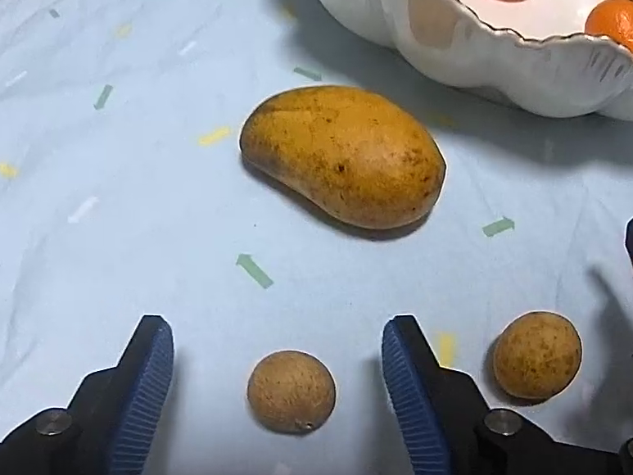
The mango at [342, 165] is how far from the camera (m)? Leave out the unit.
0.155
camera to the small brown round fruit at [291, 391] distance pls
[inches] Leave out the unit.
4.6
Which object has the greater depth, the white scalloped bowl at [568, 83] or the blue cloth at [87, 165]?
blue cloth
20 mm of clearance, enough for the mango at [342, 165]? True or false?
false
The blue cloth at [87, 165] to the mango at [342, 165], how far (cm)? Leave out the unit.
10.6
